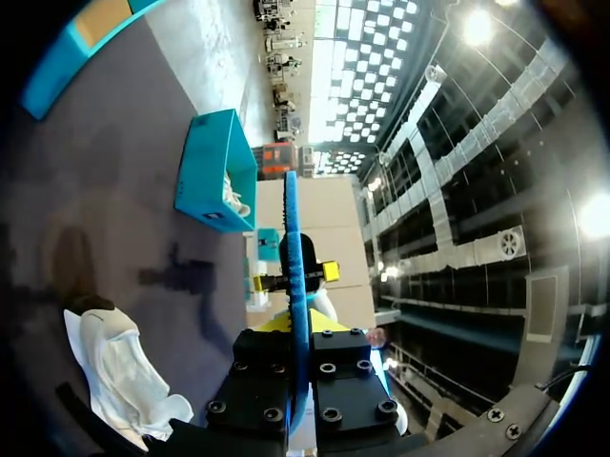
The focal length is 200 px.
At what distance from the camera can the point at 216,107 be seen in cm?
233.4

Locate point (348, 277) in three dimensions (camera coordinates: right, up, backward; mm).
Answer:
(532, -520, -2292)

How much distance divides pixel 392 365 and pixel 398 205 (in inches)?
251.37

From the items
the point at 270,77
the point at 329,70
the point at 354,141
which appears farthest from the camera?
the point at 354,141

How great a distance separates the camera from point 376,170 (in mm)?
8184

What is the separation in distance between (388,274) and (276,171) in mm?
5874

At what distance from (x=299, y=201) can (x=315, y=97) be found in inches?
228.79

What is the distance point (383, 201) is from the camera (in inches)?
310.15

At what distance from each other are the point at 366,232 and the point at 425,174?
3.72m

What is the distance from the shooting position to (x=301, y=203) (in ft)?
8.91

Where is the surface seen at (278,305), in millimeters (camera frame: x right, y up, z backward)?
(-274, -810, -2162)

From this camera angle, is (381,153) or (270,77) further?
(381,153)

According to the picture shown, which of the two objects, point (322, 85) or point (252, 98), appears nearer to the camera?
point (252, 98)

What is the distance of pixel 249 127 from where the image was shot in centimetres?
399.8

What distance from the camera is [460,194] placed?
4197 millimetres

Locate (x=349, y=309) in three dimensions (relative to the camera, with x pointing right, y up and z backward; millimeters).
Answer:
(525, -871, -2135)

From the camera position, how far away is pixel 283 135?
7193 mm

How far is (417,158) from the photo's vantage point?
17.947 feet

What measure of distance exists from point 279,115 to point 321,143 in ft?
7.00

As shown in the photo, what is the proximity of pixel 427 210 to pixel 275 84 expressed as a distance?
22.537ft

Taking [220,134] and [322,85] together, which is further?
[322,85]

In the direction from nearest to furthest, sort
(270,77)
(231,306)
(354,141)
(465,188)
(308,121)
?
(231,306), (465,188), (270,77), (308,121), (354,141)

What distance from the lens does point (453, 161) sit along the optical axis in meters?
4.08
